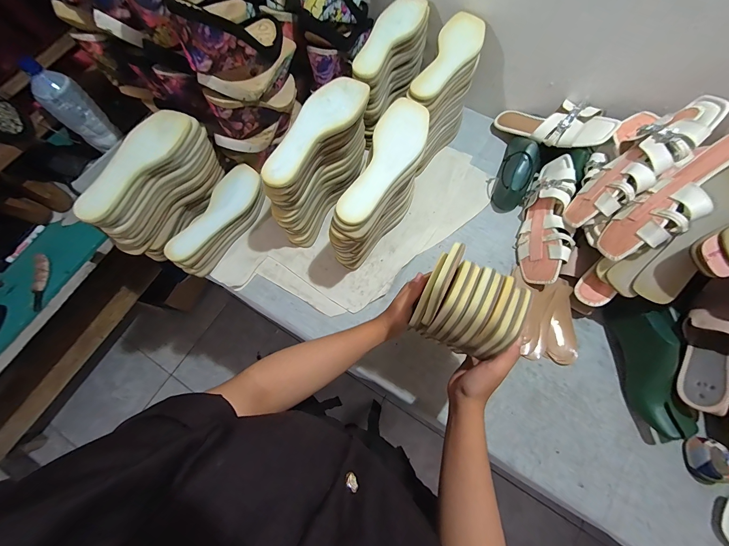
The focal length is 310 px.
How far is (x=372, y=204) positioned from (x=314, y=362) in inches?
9.31

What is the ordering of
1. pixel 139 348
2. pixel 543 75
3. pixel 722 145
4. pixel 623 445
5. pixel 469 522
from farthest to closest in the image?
pixel 139 348 > pixel 543 75 > pixel 623 445 > pixel 722 145 > pixel 469 522

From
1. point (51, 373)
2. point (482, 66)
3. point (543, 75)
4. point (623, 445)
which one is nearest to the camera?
point (623, 445)

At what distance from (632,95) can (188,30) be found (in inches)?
29.56

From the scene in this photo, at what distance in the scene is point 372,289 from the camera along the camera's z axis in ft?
2.011

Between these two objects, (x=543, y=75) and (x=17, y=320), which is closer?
(x=543, y=75)

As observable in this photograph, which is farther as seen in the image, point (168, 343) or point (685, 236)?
point (168, 343)

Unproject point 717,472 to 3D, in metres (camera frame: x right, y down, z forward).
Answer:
(0.540, 0.305, 0.472)

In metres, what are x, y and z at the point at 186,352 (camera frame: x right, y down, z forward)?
(-0.771, 0.342, 1.333)

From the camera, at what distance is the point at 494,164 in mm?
718

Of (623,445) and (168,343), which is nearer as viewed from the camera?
(623,445)

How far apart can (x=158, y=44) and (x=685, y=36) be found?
82.5 cm

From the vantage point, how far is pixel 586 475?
0.504 m

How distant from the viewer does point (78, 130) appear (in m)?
0.728

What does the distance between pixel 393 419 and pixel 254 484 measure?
103.8cm

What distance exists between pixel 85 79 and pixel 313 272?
0.794 meters

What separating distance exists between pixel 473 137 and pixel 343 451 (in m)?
0.738

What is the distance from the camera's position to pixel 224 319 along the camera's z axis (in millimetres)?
1347

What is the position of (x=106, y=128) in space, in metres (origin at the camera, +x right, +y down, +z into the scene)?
(-0.630, -0.355, 0.754)

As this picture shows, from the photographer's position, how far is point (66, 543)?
15.4 cm

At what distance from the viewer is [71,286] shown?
0.794 metres

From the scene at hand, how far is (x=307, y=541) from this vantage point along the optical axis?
19.7cm

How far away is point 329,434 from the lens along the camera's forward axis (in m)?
0.290
